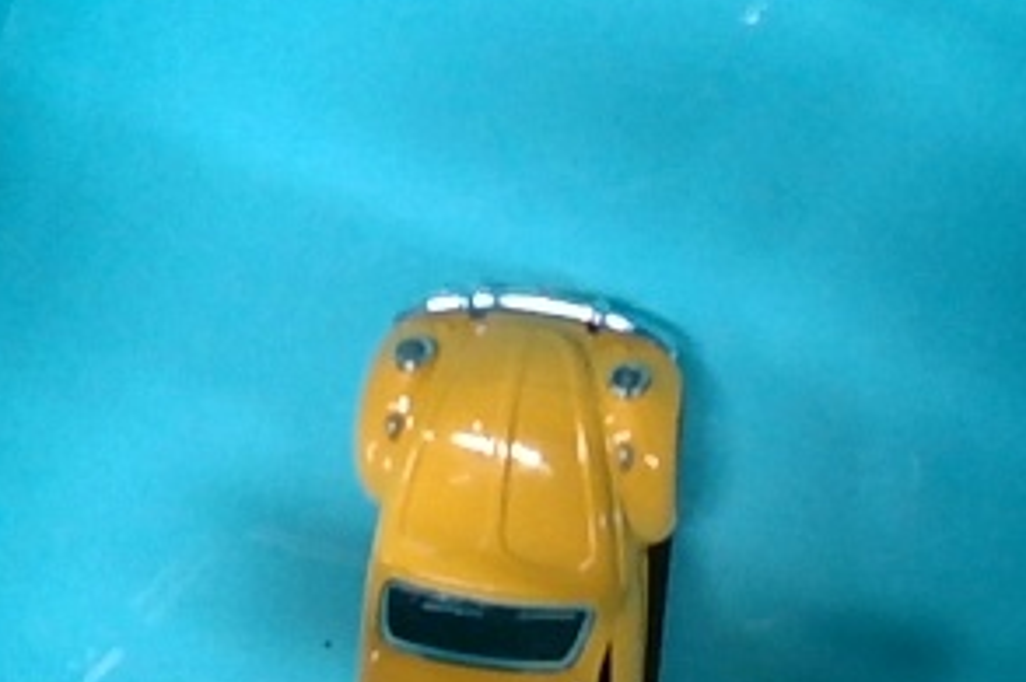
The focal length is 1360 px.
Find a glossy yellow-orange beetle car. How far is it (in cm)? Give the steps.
Position in the image: (502, 638)
Edges: (365, 613), (659, 630)
Size in the image = √((659 − 365)² + (630 − 613)²) = 294 px
True size ≈ 4.4 cm
Distance = focal length × true size ÷ size in the image = 1360 × 4.4 ÷ 294 = 20.4 cm
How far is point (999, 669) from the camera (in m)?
0.22
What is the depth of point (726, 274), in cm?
21.0
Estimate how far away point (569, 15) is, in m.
0.20
